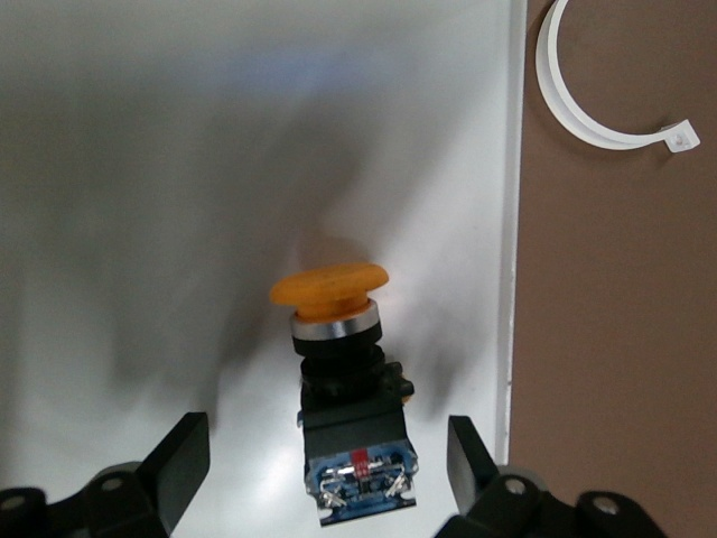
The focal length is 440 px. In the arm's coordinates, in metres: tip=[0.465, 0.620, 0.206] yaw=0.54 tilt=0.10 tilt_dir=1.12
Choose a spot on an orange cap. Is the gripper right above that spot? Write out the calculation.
Orange cap: pixel (325, 294)
Going straight down, the gripper lands at: (332, 428)
Offset right in the picture ≈ -0.002 m
Offset up in the picture ≈ 0.055 m
Picture right, in the arm's axes = (cos(yaw), sin(yaw)) = (cos(0.54), sin(0.54)) = (0.858, 0.514)
Picture up, in the arm's axes = (-sin(yaw), cos(yaw)) = (-0.514, 0.858)
Move = offset right × picture right + offset up × picture up = -0.002 × (0.858, 0.514) + 0.055 × (-0.514, 0.858) = (-0.030, 0.046) m
Target = tip + move = (0.465, 0.620) + (-0.030, 0.046) = (0.435, 0.666) m
Length of the move = √((-0.030)² + 0.046²) = 0.055 m
Lined up (within 0.02 m)? 0.055 ≥ 0.02, so no
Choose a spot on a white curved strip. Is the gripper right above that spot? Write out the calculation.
White curved strip: pixel (680, 137)
Going straight down, the gripper lands at: (332, 428)
Offset right in the picture ≈ 0.314 m
Offset up in the picture ≈ 0.162 m
Picture right, in the arm's axes = (cos(yaw), sin(yaw)) = (cos(0.54), sin(0.54)) = (0.858, 0.514)
Picture up, in the arm's axes = (-sin(yaw), cos(yaw)) = (-0.514, 0.858)
Move = offset right × picture right + offset up × picture up = 0.314 × (0.858, 0.514) + 0.162 × (-0.514, 0.858) = (0.186, 0.300) m
Target = tip + move = (0.465, 0.620) + (0.186, 0.300) = (0.651, 0.920) m
Length of the move = √(0.186² + 0.300²) = 0.353 m
Lined up (within 0.02 m)? 0.353 ≥ 0.02, so no
